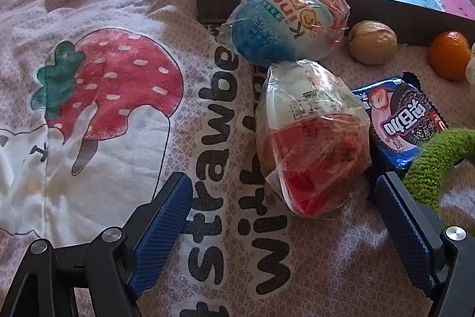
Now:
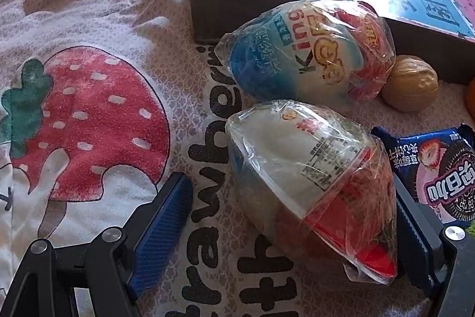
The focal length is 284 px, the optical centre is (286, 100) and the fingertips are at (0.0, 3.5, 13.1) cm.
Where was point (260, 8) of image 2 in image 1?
out of view
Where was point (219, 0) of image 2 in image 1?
out of view
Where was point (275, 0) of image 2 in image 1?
out of view
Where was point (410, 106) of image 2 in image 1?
[374, 60]
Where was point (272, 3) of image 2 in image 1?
out of view
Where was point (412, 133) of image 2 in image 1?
[373, 81]
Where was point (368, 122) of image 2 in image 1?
[338, 73]
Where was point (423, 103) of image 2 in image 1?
[384, 57]
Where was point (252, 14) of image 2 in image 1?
out of view
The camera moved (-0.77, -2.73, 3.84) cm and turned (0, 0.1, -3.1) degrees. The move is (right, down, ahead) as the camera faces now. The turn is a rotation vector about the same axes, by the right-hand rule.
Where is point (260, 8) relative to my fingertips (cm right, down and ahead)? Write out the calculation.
Match in image 1: out of view, so can't triangulate
Depth ≈ 14.7 cm
Right of the camera = (x - centre x) · depth / focal length = (260 - 286) · 14.7 / 284 = -1.3 cm
Down from the camera = (y - centre y) · depth / focal length = (8 - 100) · 14.7 / 284 = -4.8 cm
Offset = (right, down, depth) - fingertips = (-1.3, -4.8, 14.7) - (0.0, 3.5, 13.1) = (-1.3, -8.3, 1.6) cm
Would the fingertips close on that exact spot? no
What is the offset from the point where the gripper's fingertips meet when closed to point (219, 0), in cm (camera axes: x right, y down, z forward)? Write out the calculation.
Match in image 1: out of view, so can't triangulate
Depth ≈ 14.4 cm
Right of the camera ≈ -3.7 cm
Down from the camera ≈ -5.4 cm
Offset = (right, down, depth) - fingertips = (-3.7, -5.4, 14.4) - (0.0, 3.5, 13.1) = (-3.7, -8.9, 1.3) cm
Would the fingertips close on that exact spot? no
